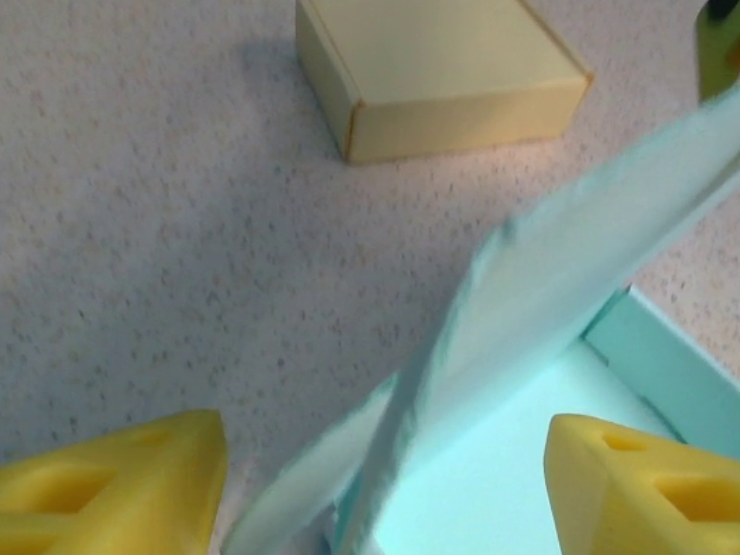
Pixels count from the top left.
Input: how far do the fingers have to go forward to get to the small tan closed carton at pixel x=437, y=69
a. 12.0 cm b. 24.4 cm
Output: b
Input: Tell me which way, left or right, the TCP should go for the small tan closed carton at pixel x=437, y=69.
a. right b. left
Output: a
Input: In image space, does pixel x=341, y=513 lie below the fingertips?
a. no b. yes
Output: b
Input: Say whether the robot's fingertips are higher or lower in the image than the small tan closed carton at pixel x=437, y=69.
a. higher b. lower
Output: b
